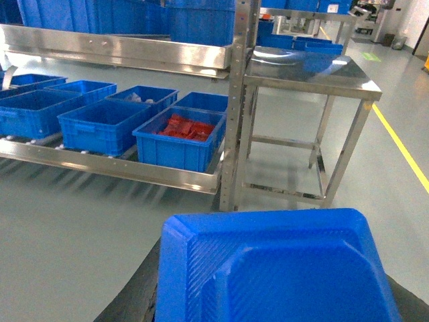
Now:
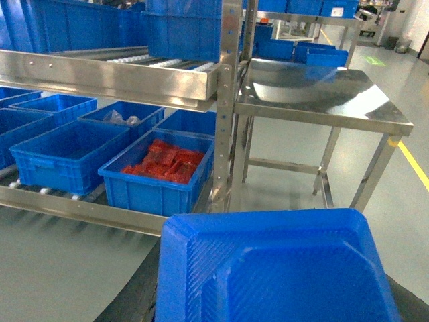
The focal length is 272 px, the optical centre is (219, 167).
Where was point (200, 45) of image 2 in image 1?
[214, 32]
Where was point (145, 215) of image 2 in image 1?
[170, 169]
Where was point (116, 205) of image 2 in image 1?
[146, 162]
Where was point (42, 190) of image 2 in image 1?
[82, 152]
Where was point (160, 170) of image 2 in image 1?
[180, 135]
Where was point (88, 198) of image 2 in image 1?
[122, 157]
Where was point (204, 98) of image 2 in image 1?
[222, 67]
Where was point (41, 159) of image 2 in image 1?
[84, 125]
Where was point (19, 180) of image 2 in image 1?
[62, 145]
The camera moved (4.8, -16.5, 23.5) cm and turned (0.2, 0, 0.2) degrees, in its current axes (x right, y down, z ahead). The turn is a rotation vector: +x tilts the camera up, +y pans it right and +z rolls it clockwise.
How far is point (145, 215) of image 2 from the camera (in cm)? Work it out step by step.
In image 1: (170, 169)
Lens distortion: small
Corrected for the turn = (170, 169) rotated by (-0.2, 0, -0.2) degrees = (170, 170)
Disparity in y = 170 - 215 = -45 px
Pixels from centre = 170 - 167 = 3 px
Depth = (focal length * move down - pixels from centre * move ahead) / disparity = (272 * (-16.5) - 3 * 23.5) / (-45) = (-4488 - 70.5) / (-45) = -4558.5 / (-45) = 101.3 cm
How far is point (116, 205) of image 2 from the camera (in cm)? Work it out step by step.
In image 1: (146, 162)
Lens distortion: small
Corrected for the turn = (146, 162) rotated by (-0.2, 0, -0.2) degrees = (146, 163)
Disparity in y = 163 - 205 = -42 px
Pixels from centre = 163 - 167 = -4 px
Depth = (focal length * move down - pixels from centre * move ahead) / disparity = (272 * (-16.5) - (-4) * 23.5) / (-42) = (-4488 - (-94)) / (-42) = -4394 / (-42) = 104.6 cm
